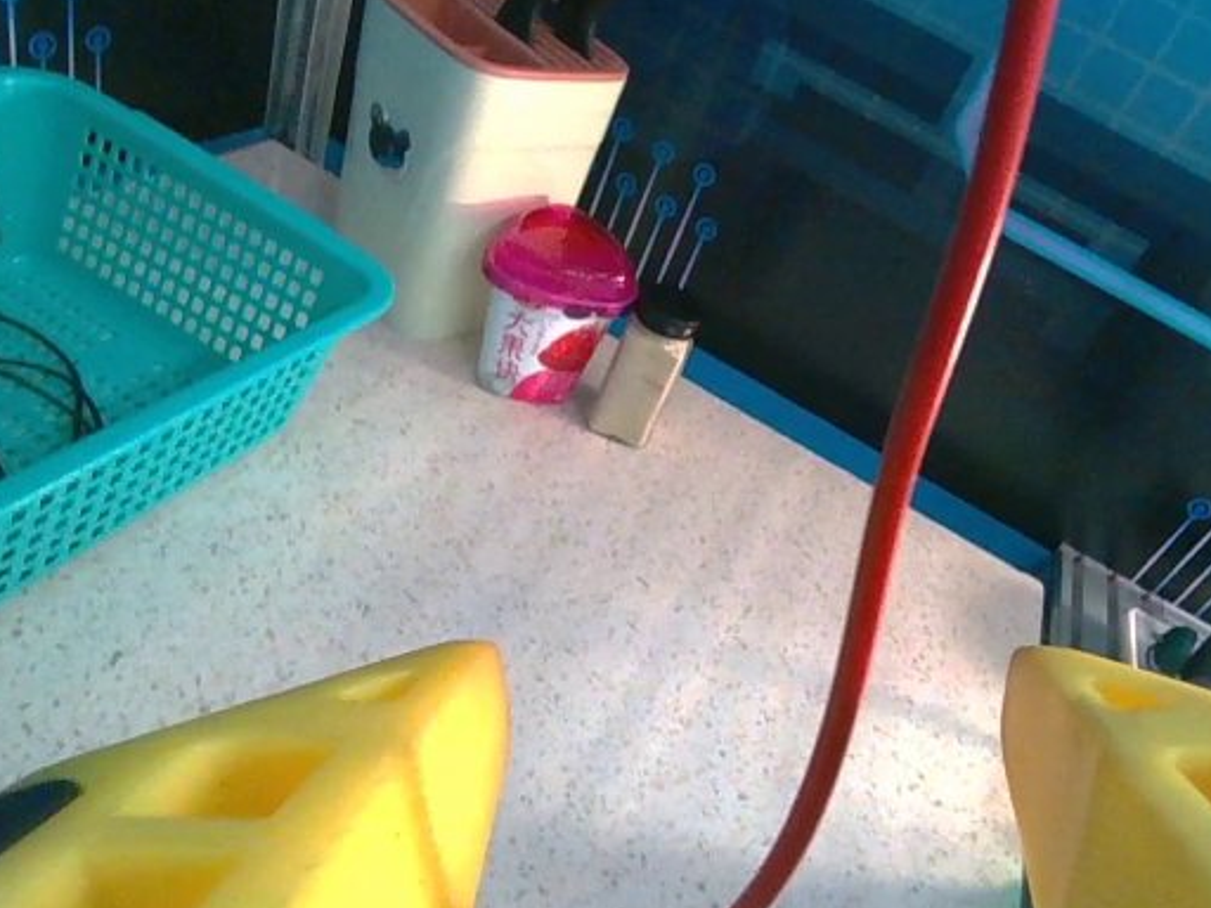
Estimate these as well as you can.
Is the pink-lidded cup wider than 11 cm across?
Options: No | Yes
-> No
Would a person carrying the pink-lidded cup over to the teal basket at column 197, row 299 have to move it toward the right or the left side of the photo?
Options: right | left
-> left
